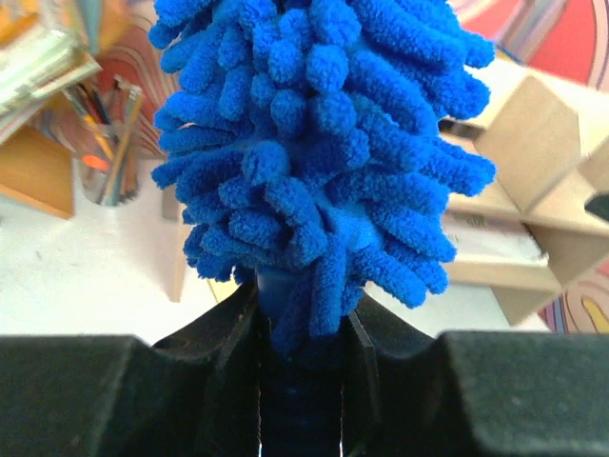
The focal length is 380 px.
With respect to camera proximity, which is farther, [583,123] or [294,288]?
[583,123]

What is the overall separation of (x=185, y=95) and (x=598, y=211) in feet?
0.950

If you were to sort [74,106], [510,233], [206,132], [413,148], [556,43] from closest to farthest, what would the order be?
[413,148]
[206,132]
[74,106]
[510,233]
[556,43]

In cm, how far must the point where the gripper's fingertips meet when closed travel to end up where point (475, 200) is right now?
34.0

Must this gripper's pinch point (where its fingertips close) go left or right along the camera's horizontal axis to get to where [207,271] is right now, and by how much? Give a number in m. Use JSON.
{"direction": "left", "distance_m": 0.027}

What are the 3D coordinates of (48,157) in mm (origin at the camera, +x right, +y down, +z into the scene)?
(-394, -108, 568)

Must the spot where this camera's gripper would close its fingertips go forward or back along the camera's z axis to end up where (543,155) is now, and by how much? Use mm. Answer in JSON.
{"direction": "forward", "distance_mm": 266}

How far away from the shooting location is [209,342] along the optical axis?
0.247 feet

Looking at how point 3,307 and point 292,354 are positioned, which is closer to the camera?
point 292,354

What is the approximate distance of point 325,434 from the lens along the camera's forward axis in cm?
10.8

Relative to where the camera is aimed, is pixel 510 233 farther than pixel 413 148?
Yes

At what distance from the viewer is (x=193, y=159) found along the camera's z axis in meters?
0.104

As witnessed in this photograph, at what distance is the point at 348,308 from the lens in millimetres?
98

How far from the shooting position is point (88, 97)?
1.620 feet

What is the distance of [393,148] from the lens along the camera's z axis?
0.266 ft

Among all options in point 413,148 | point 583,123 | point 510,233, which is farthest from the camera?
point 510,233

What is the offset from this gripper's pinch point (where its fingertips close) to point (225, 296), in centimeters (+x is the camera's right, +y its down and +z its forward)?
(-11.0, 7.8, 37.6)

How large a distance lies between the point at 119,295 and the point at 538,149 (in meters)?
0.544

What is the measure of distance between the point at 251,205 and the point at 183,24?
0.191 feet

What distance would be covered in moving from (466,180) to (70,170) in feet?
2.187

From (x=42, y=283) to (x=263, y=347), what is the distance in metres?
0.486

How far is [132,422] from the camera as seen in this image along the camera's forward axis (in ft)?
0.113

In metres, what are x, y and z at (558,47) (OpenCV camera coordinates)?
(0.481, -0.344, 0.702)

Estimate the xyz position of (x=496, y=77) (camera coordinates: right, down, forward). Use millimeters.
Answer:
(234, -184, 452)

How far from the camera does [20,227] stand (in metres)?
0.512

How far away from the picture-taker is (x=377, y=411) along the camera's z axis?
6.2 centimetres

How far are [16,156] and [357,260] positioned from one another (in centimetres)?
59.5
